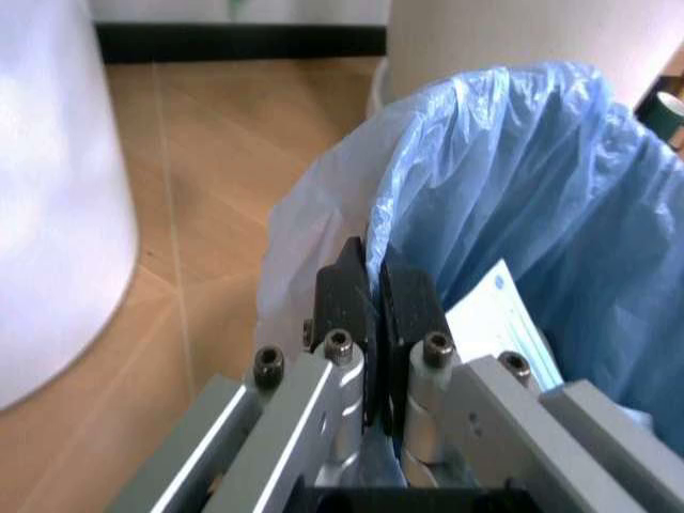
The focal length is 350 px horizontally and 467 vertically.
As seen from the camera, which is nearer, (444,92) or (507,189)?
(444,92)

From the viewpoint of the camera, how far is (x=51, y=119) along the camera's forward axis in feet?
0.94

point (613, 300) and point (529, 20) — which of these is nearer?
point (613, 300)

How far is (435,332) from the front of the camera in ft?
0.29

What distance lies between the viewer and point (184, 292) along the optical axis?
1.585ft

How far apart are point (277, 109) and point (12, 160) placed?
504 mm

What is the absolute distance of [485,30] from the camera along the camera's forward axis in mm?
413

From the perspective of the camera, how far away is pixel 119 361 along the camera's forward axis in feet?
1.38

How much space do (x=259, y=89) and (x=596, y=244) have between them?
0.68 m

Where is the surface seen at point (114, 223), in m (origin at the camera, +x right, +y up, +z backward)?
(-0.270, 0.029, -0.407)

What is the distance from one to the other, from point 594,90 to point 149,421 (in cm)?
46.7

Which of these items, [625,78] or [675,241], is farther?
[625,78]

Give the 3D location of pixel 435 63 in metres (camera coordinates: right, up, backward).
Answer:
(0.131, 0.199, -0.473)

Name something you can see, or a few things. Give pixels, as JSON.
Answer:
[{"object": "packet", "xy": [501, 322]}]

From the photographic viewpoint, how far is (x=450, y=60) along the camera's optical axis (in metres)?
0.46

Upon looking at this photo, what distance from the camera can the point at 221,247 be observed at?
53.1 cm

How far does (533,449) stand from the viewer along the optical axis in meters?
0.06

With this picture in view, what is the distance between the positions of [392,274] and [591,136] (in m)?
0.15
